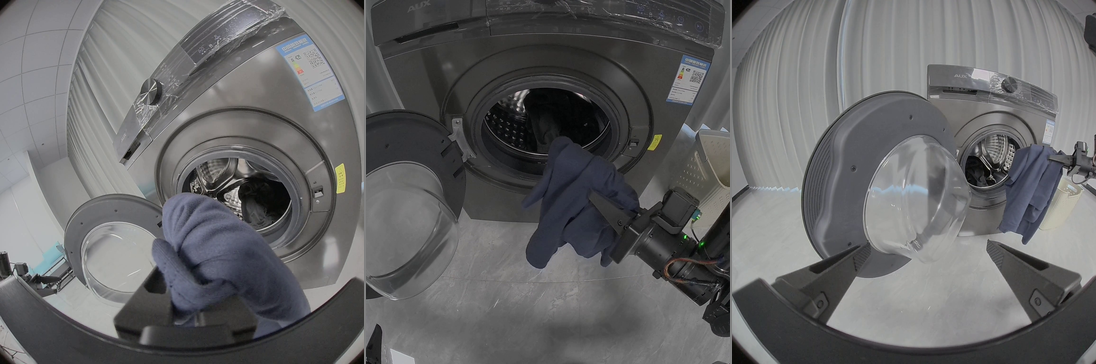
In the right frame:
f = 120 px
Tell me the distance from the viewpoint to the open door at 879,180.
18.3 centimeters
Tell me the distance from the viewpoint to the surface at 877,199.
18.6 centimeters
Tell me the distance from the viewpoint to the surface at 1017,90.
28.6 centimeters
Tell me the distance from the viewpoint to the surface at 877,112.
14.8 centimeters
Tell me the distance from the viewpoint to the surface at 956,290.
42.1 centimeters
